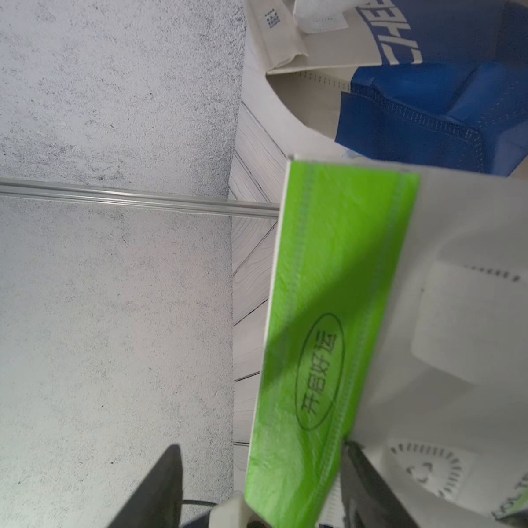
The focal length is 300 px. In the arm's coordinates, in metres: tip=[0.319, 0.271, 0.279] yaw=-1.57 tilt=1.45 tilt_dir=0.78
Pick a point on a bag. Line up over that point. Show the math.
Bag: pixel (445, 83)
Spot straight below the gripper: (368, 446)
Gap right in the image ≈ -0.041 m (measured in the arm's xy plane; from this camera angle, the point appears right of the landing spot)
Gap up in the image ≈ 0.228 m
Image right, in the arm's axes = (cos(yaw), sin(yaw)) = (cos(-1.57), sin(-1.57)) = (0.001, -1.000)
Image up, in the arm's axes = (-sin(yaw), cos(yaw)) = (1.000, 0.001)
Move = gap right × image right + gap up × image up = -0.041 × (0.001, -1.000) + 0.228 × (1.000, 0.001) = (0.228, 0.041) m
Goal = tip + move = (0.319, 0.271) + (0.228, 0.041) = (0.547, 0.312) m
Distance to move = √(0.228² + 0.041²) = 0.232 m
Lined up to begin with (within 0.02 m)? 0.232 ≥ 0.02, so no
